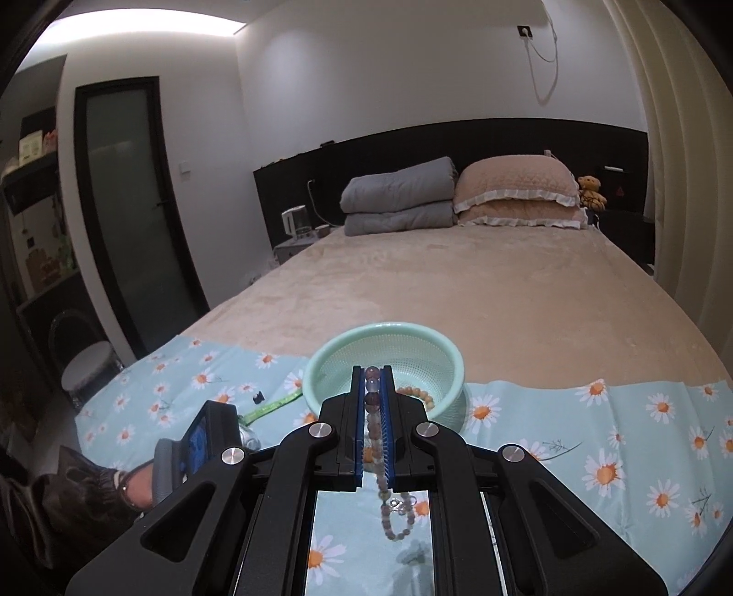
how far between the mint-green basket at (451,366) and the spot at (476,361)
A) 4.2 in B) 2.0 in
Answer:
A)
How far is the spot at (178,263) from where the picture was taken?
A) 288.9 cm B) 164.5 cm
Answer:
B)
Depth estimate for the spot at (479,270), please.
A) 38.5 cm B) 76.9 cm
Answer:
B)
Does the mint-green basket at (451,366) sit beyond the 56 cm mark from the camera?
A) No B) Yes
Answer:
A)
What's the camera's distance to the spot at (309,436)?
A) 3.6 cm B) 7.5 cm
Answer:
B)
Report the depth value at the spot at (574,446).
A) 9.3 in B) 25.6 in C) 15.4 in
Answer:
A)
